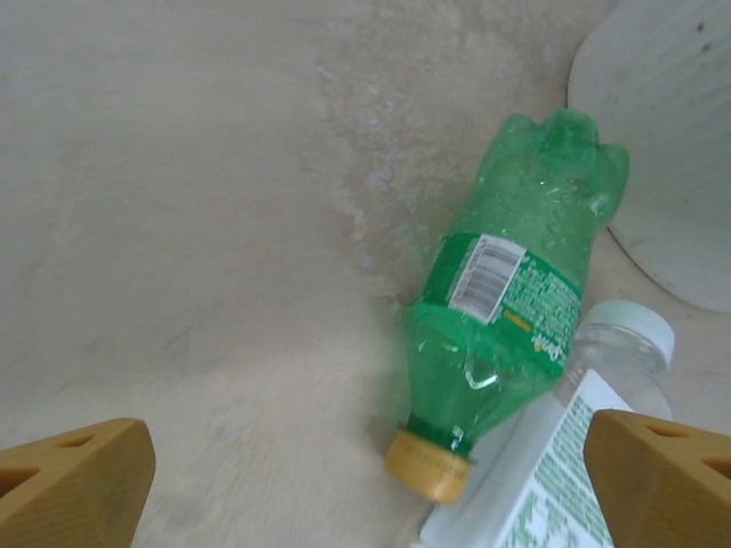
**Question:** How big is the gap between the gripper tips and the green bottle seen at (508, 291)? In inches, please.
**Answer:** roughly 3.3 inches

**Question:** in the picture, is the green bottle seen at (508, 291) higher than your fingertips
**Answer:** yes

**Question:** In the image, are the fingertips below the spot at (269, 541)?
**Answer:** no

